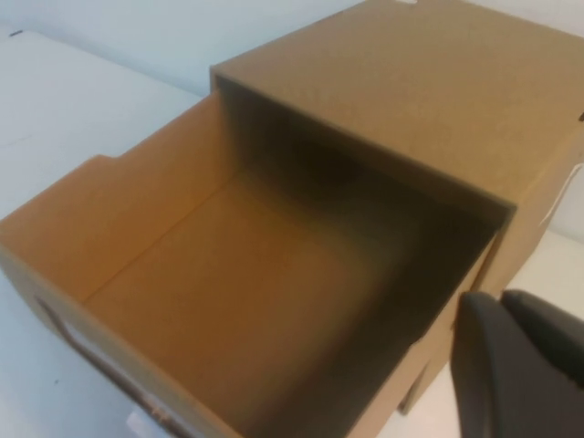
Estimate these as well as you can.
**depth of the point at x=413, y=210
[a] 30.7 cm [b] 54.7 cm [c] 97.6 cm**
b

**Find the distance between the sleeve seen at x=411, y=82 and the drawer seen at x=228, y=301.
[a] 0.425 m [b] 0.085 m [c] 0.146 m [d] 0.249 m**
d

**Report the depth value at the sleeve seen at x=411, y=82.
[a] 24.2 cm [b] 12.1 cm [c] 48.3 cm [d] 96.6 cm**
c

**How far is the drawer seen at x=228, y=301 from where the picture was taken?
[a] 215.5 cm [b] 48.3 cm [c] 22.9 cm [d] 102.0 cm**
b

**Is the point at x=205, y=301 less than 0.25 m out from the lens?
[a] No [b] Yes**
a

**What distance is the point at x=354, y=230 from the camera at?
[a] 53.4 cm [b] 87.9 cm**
a

